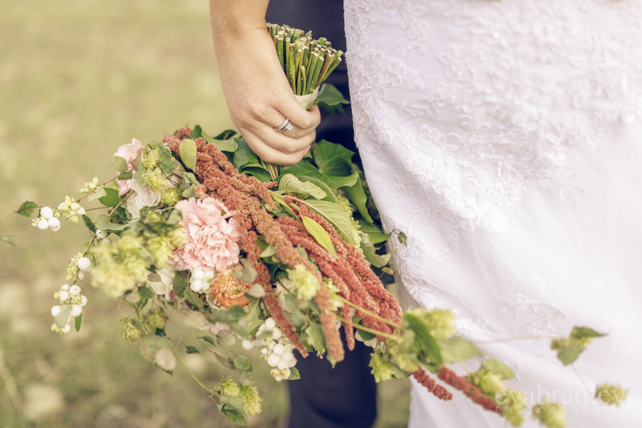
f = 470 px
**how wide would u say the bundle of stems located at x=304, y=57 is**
Somewhere near 6.2 centimetres.

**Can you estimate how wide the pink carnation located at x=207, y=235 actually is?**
It measures about 6.8 centimetres.

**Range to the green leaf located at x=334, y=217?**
The camera is 50.2 centimetres from the green leaf located at x=334, y=217.

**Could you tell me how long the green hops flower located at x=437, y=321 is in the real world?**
Maybe 3.9 centimetres.

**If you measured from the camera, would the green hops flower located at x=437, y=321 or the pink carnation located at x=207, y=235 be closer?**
Looks like the green hops flower.

